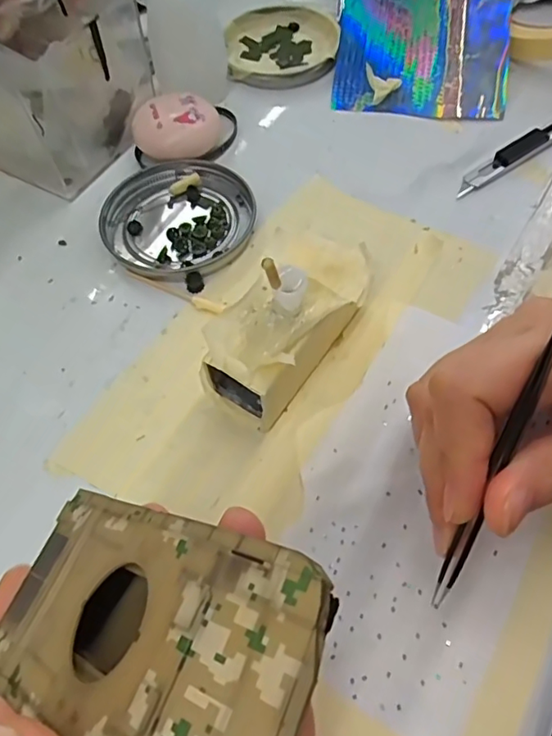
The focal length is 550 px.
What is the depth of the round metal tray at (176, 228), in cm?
29.2
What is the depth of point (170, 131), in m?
0.301
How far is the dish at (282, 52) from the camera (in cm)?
36.8
